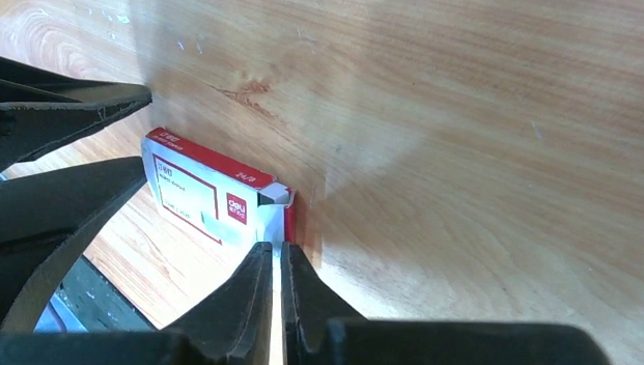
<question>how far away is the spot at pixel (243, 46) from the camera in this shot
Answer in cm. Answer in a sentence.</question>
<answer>It's 13.8 cm away.</answer>
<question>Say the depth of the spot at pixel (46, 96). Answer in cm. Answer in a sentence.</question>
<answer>The camera is 14.5 cm from the spot at pixel (46, 96).</answer>
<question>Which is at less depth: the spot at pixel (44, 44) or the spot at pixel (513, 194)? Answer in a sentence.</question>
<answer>It's the spot at pixel (513, 194).</answer>
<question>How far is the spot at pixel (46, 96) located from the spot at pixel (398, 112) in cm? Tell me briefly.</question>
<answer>approx 11.9 cm</answer>
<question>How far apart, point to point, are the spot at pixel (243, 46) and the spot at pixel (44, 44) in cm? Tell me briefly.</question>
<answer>Around 16.5 cm.</answer>
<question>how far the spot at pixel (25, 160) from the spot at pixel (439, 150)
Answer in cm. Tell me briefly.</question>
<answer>Best guess: 11.3 cm.</answer>
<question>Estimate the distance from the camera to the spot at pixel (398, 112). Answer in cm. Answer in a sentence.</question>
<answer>I'd say 11.4 cm.</answer>
